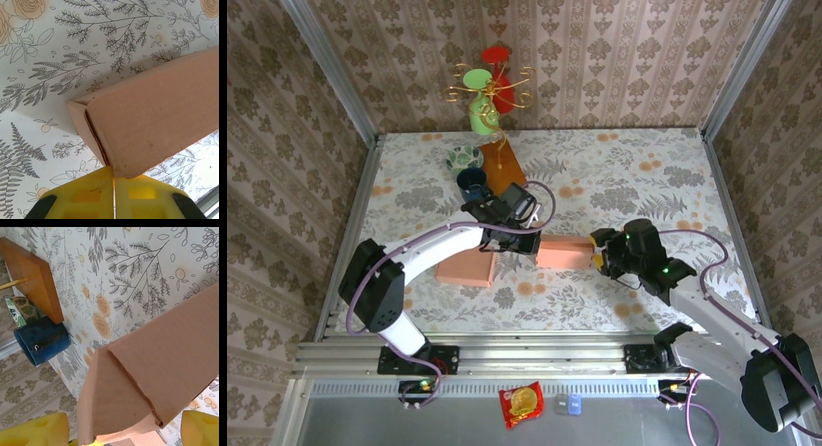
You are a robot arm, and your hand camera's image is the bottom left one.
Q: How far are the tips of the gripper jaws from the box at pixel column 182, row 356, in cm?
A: approx. 4.2 centimetres
